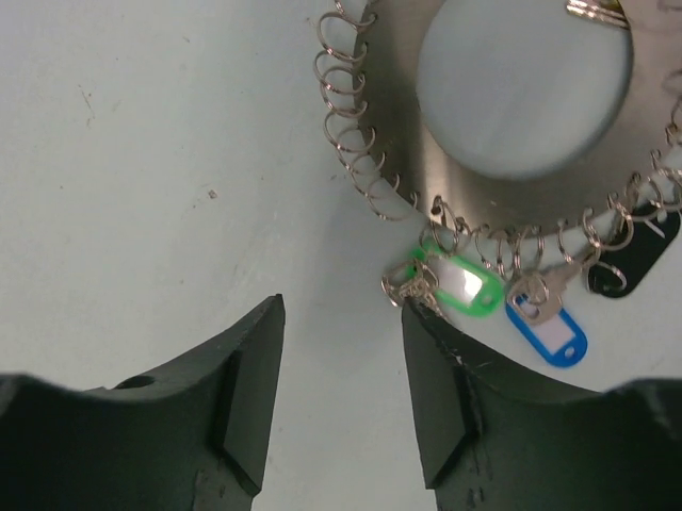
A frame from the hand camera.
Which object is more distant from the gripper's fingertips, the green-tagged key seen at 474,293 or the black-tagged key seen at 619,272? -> The black-tagged key
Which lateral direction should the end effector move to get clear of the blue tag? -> Left
